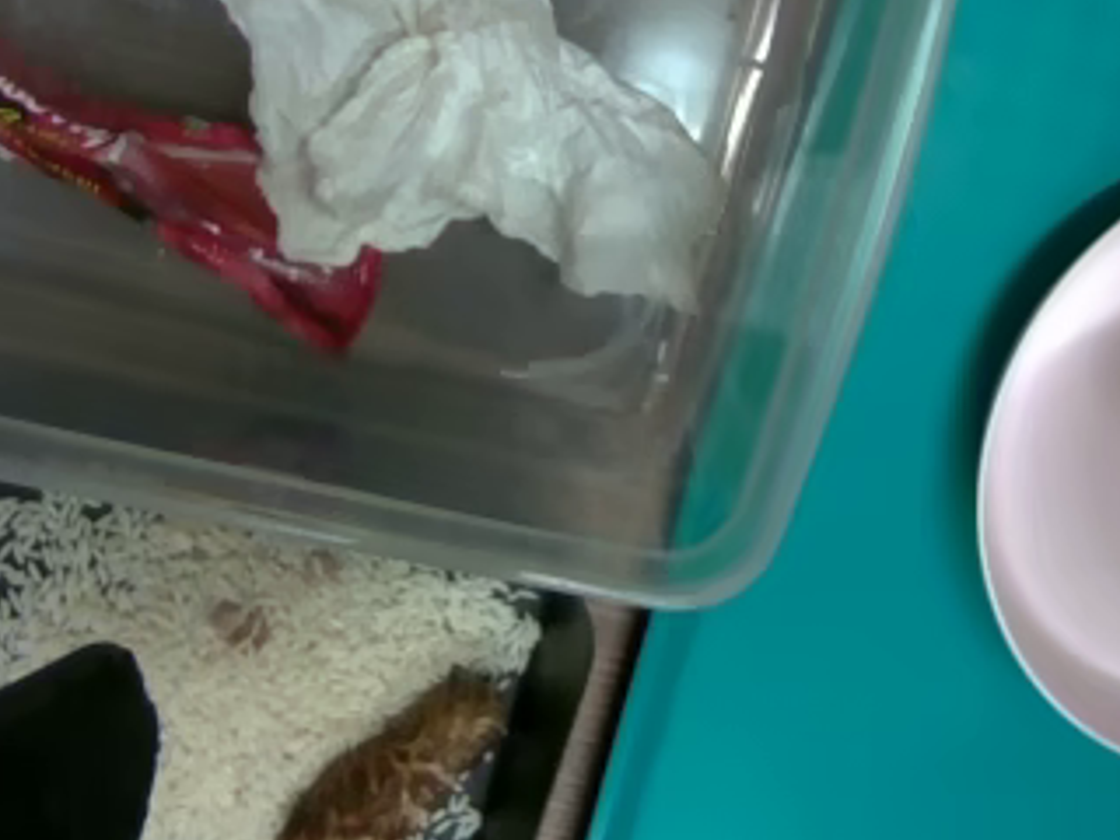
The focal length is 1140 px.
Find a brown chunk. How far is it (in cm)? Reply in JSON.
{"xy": [383, 789], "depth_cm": 30.1}
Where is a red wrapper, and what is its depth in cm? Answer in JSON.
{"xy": [173, 166], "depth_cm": 25.6}
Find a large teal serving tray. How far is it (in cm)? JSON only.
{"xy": [855, 789], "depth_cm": 34.6}
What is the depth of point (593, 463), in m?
0.316
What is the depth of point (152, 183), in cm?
25.3
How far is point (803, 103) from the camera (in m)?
0.300
